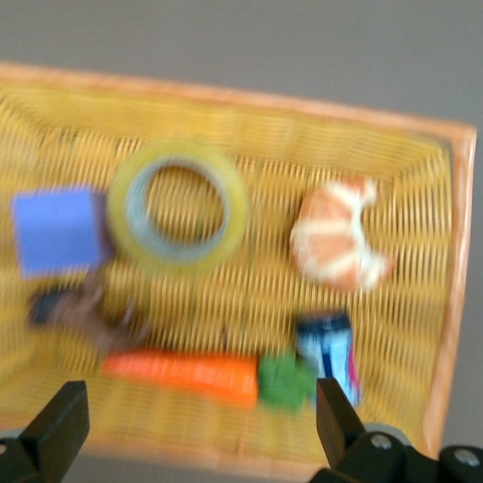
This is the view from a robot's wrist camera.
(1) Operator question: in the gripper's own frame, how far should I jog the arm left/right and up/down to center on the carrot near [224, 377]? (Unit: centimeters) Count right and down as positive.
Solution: (0.9, 7.3)
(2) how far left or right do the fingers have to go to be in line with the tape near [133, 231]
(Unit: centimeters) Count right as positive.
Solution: -6.4
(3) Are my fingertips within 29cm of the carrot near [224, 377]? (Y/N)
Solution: Y
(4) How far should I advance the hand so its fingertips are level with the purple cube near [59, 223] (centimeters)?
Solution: 13.8
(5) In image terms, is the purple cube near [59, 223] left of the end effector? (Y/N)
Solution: Y
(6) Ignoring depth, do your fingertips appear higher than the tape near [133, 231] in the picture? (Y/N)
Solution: N
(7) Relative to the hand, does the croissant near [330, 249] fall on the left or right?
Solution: right
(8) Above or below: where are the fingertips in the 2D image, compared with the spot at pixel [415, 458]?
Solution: above
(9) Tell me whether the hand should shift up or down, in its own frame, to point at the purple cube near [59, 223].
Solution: up
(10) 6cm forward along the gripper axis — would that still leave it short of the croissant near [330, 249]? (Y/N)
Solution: Y
